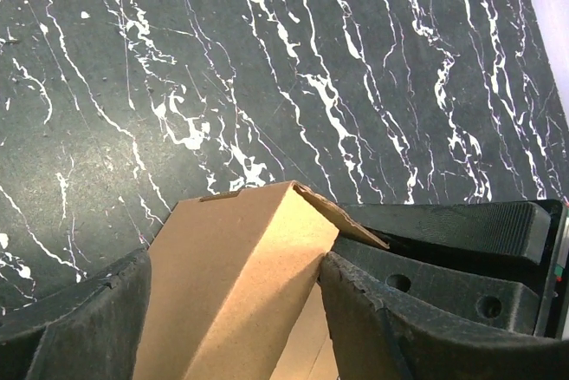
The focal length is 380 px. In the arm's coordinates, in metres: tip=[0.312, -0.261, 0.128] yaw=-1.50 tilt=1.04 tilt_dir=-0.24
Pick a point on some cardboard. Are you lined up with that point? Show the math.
Cardboard: at (235, 351)
Going straight down, the gripper lands at: (234, 256)
Offset right in the image: about -0.010 m
Offset up in the image: about -0.031 m
Image right, in the arm's axes = (cos(yaw), sin(yaw)) = (cos(-1.50), sin(-1.50)) = (0.071, -0.997)
Image up, in the arm's axes = (-sin(yaw), cos(yaw)) = (0.997, 0.071)
Move = offset right * image right + offset up * image up = -0.010 * (0.071, -0.997) + (-0.031) * (0.997, 0.071) = (-0.032, 0.008) m
New position = tip + move = (0.312, -0.261) + (-0.032, 0.008) = (0.280, -0.253) m
Length of the move = sqrt((-0.032)^2 + 0.008^2) = 0.033 m
Lined up (within 0.02 m)? 0.033 >= 0.02, so no
